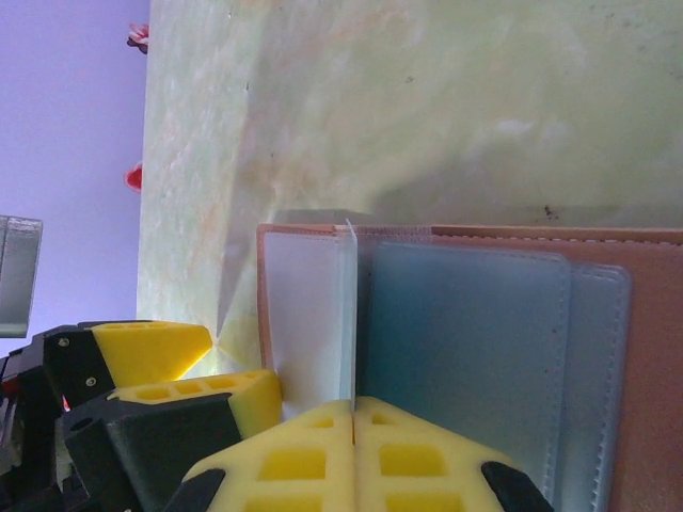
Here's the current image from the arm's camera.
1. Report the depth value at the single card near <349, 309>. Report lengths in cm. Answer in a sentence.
The single card near <349, 309> has a depth from the camera of 13.0 cm.
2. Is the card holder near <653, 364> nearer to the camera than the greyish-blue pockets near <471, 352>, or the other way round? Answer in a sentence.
Looking at the greyish-blue pockets near <471, 352> and the card holder near <653, 364>, the camera sits closer to the card holder.
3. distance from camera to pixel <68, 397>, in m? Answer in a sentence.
The depth of pixel <68, 397> is 0.207 m.
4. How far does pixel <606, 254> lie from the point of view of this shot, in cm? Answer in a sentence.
From the viewpoint of this photo, pixel <606, 254> is 7.2 cm away.
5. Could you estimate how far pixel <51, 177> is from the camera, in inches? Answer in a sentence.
Measured from the camera, pixel <51, 177> is 19.4 in away.
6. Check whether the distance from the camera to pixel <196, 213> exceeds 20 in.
No.
